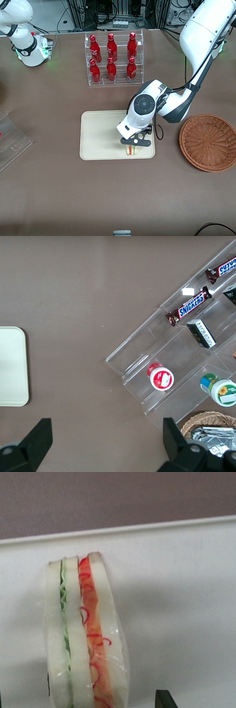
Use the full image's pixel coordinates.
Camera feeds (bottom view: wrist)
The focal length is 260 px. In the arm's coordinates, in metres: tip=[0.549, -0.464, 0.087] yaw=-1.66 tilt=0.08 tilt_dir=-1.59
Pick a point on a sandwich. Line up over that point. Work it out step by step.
Sandwich: at (84, 653)
Spot straight below the gripper: (80, 693)
Gap right in the image ≈ 0.003 m
Gap up in the image ≈ 0.024 m
Image right, in the arm's axes = (cos(yaw), sin(yaw)) = (cos(-1.66), sin(-1.66)) = (-0.089, -0.996)
Image up, in the arm's axes = (-sin(yaw), cos(yaw)) = (0.996, -0.089)
Move = gap right × image right + gap up × image up = 0.003 × (-0.089, -0.996) + 0.024 × (0.996, -0.089) = (0.024, -0.005) m
Goal = tip + move = (0.549, -0.464) + (0.024, -0.005) = (0.573, -0.469) m
Length of the move = √(0.024² + (-0.005)²) = 0.025 m
Lined up before moving (within 0.02 m)? 0.025 ≥ 0.02, so no
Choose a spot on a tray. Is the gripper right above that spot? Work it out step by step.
Tray: at (219, 613)
Spot straight below the gripper: (80, 693)
Gap right in the image ≈ 0.136 m
Gap up in the image ≈ 0.032 m
Image right, in the arm's axes = (cos(yaw), sin(yaw)) = (cos(-1.66), sin(-1.66)) = (-0.089, -0.996)
Image up, in the arm's axes = (-sin(yaw), cos(yaw)) = (0.996, -0.089)
Move = gap right × image right + gap up × image up = 0.136 × (-0.089, -0.996) + 0.032 × (0.996, -0.089) = (0.020, -0.138) m
Goal = tip + move = (0.549, -0.464) + (0.020, -0.138) = (0.569, -0.602) m
Length of the move = √(0.020² + (-0.138)²) = 0.139 m
Lined up (within 0.02 m)? 0.139 ≥ 0.02, so no
